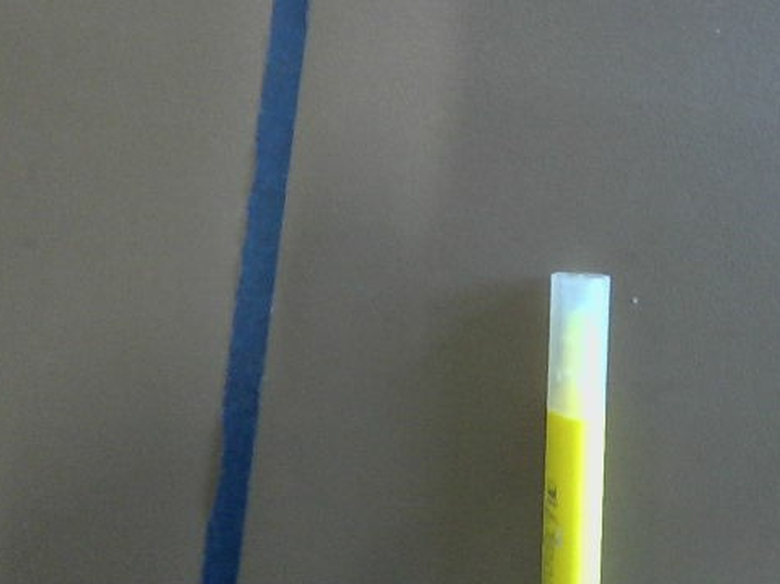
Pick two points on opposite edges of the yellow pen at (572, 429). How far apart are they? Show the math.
Physical size ≈ 1.5 cm
Edge pixels: (547, 429), (604, 431)
Size in pixels = √((604 - 547)² + (431 - 429)²) = 57 px
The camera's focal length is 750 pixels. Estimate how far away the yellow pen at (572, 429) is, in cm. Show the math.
Depth = focal length · physical size / size in pixels = 750 · 1.5 / 57 = 19.7 cm
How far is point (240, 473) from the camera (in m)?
0.205
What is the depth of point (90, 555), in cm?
20.5
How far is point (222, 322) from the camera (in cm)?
20.5
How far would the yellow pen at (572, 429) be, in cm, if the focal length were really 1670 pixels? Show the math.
Depth = focal length · physical size / size in pixels = 1670 · 1.5 / 57 = 43.9 cm
